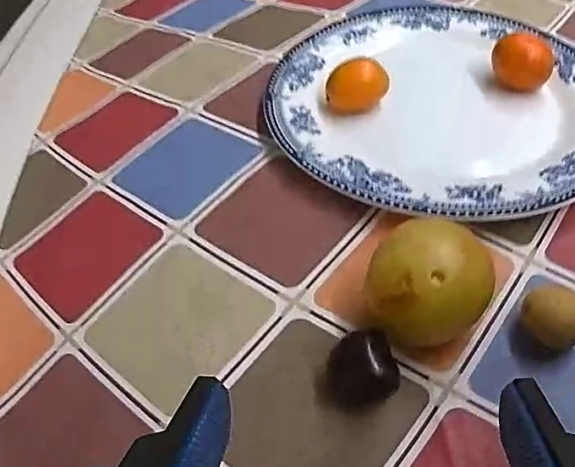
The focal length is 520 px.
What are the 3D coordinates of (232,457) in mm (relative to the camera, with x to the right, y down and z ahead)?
(-22, 82, 179)

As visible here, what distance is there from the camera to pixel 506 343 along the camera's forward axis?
0.192m

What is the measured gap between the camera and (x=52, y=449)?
7.39 inches

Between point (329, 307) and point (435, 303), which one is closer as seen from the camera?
point (435, 303)

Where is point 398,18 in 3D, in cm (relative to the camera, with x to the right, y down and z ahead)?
(7.7, -15.9, 35.4)

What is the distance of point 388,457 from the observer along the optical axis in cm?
17.0

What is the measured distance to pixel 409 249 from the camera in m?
0.175

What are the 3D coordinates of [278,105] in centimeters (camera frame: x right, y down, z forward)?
(-0.6, -7.3, 29.3)

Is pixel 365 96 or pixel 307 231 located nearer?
pixel 307 231

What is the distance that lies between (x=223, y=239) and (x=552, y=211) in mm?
162

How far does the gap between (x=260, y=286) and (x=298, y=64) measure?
0.534 feet

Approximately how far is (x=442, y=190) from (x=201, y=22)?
0.918 ft

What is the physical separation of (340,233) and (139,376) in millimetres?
111

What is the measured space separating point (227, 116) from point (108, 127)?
8.3 cm

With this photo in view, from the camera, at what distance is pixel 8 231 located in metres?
0.276

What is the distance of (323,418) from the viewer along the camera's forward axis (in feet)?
0.604

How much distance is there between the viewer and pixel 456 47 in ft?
1.087

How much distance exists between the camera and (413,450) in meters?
0.170

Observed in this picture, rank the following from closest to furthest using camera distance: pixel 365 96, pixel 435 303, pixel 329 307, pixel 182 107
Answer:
pixel 435 303 → pixel 329 307 → pixel 365 96 → pixel 182 107

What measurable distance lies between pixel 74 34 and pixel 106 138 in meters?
0.200

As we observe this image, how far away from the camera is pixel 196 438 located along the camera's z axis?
95 mm

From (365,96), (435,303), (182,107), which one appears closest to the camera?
(435,303)
